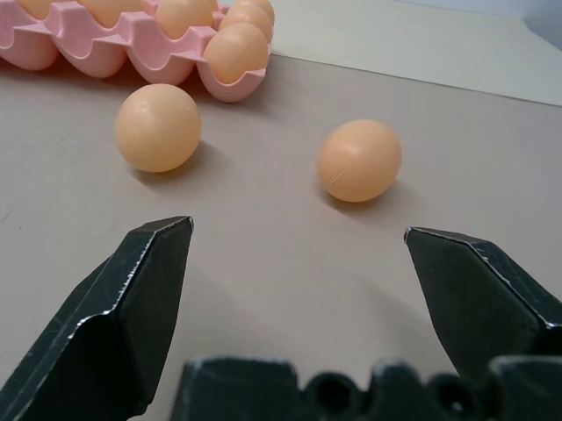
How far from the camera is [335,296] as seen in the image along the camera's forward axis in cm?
13.0

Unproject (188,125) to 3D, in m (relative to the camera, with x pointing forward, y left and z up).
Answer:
(0.167, 0.042, 0.041)

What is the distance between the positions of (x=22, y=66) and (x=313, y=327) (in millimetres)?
245

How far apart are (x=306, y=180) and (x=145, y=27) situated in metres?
0.147

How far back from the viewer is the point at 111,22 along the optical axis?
0.793ft

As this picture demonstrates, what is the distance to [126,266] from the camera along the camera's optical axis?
65mm

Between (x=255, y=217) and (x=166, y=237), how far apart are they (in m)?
0.084

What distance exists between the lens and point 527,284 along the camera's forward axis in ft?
0.211

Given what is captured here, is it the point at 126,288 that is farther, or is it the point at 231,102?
the point at 231,102

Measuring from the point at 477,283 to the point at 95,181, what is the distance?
6.40 inches

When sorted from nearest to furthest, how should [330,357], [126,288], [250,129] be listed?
1. [126,288]
2. [330,357]
3. [250,129]

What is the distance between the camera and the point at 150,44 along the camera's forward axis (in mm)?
222

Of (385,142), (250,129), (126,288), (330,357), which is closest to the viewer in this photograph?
(126,288)

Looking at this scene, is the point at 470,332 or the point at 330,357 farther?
the point at 330,357

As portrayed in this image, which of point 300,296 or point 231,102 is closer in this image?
point 300,296

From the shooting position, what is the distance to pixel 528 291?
63 mm

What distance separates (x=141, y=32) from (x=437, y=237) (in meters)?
0.220

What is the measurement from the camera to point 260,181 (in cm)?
18.1

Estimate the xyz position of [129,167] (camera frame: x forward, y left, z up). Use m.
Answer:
(0.178, 0.075, 0.022)

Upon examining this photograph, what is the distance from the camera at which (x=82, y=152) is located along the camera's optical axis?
0.183m

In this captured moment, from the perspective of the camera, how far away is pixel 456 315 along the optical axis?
78mm

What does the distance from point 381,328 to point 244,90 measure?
17.1 cm

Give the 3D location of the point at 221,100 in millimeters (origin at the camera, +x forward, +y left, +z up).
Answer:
(236, 37, 75)
